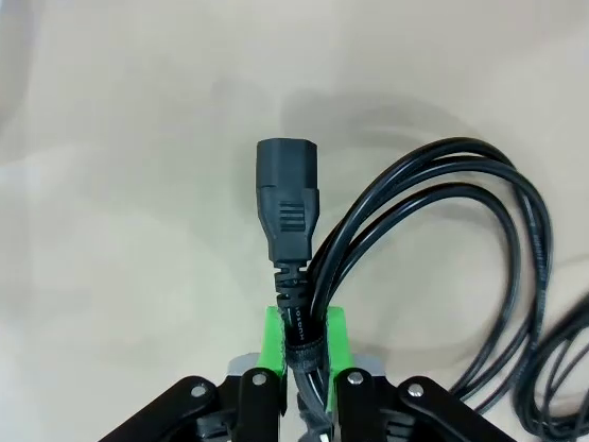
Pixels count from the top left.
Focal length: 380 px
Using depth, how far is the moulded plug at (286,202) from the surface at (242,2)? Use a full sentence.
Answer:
Between the moulded plug at (286,202) and the surface at (242,2), the distance is 3.9 in.
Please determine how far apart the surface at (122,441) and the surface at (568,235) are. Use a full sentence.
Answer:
A string stretched from the surface at (122,441) to the surface at (568,235) would measure 9.0 in.
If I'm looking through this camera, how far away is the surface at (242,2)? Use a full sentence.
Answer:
The surface at (242,2) sits 6.1 in from the camera.
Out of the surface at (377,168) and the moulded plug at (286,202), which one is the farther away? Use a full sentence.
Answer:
Between the surface at (377,168) and the moulded plug at (286,202), the one lying at greater depth is the surface at (377,168).
